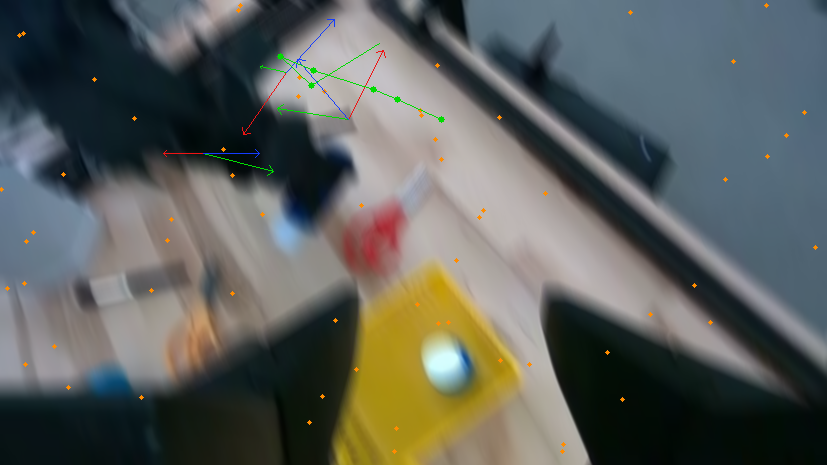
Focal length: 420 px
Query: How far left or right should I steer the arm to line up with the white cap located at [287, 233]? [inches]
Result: Left: 4.7 inches
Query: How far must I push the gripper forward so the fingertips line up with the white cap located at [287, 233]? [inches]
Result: About 9.4 inches
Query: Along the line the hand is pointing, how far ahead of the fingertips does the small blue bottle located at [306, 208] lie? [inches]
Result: About 9.6 inches
